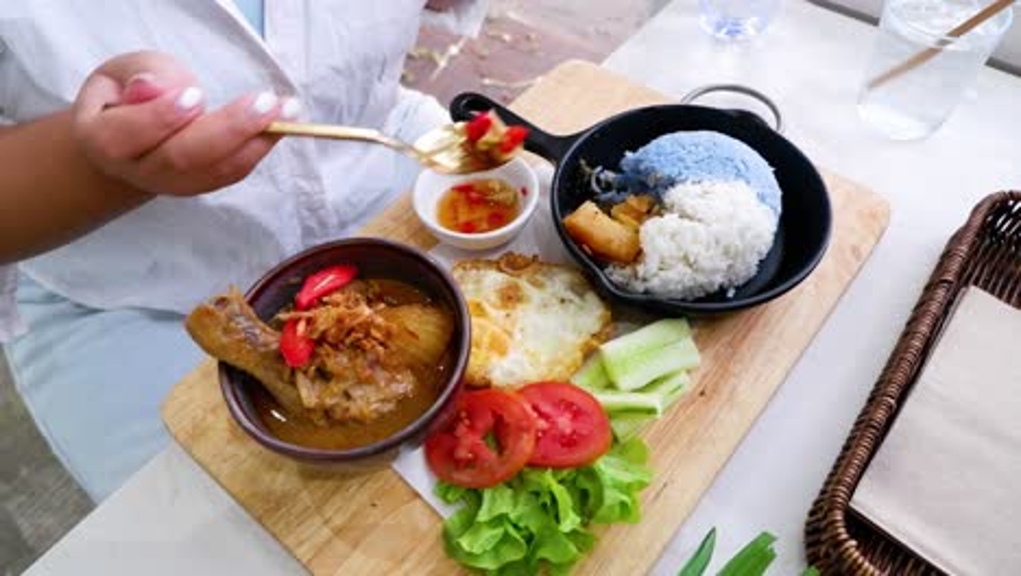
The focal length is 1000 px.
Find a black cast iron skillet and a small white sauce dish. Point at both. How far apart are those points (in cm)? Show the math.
Black cast iron skillet: pixel (642, 132), depth ~ 68.9 cm
Small white sauce dish: pixel (485, 238), depth ~ 64.0 cm
Difference in the image plane ~ 13.1 cm
Depth difference = 68.9 - 64.0 = 4.9 cm
Distance = sqrt(difference in the image plane**2 + depth difference**2) = sqrt(13.1**2 + 4.9**2) = 14.0 cm
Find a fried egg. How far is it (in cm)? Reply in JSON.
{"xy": [529, 319], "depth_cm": 61.1}
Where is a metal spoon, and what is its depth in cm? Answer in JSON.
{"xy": [424, 149], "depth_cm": 61.2}
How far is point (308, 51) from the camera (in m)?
0.657
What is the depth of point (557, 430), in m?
0.555
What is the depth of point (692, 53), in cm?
82.7
